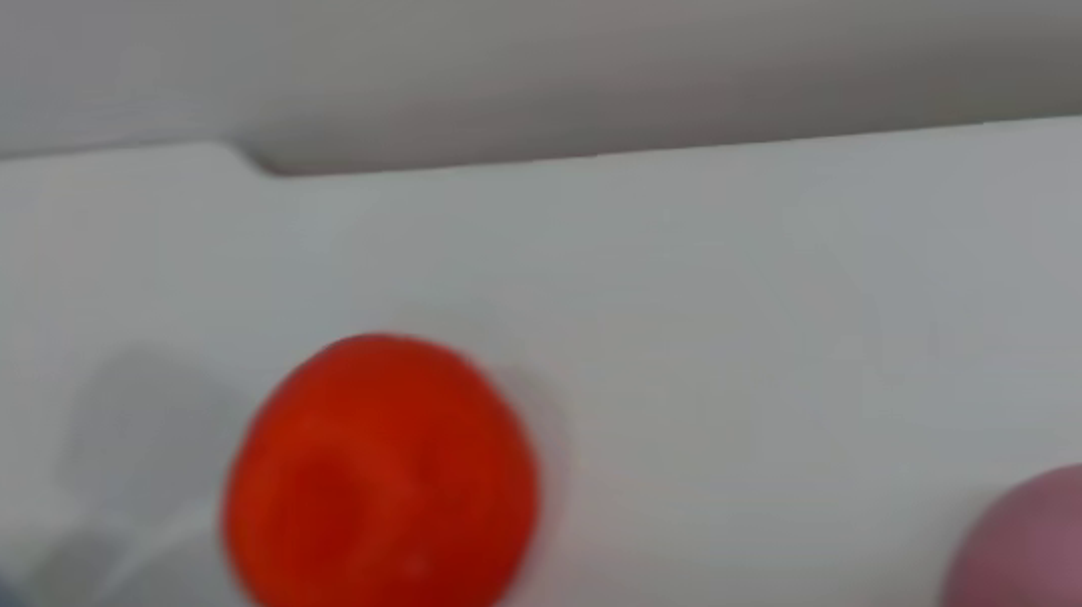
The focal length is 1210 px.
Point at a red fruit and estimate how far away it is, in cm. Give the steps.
Position in the image: (381, 493)
Endpoints: (251, 422), (518, 571)
Size in the image = √((518 - 251)² + (571 - 422)²) = 306 px
True size ≈ 8.0 cm
Depth = focal length · true size / size in the image = 1210 · 8.0 / 306 = 31.6 cm
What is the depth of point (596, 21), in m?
0.392
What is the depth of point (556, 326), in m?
0.379
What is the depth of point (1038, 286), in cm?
31.4
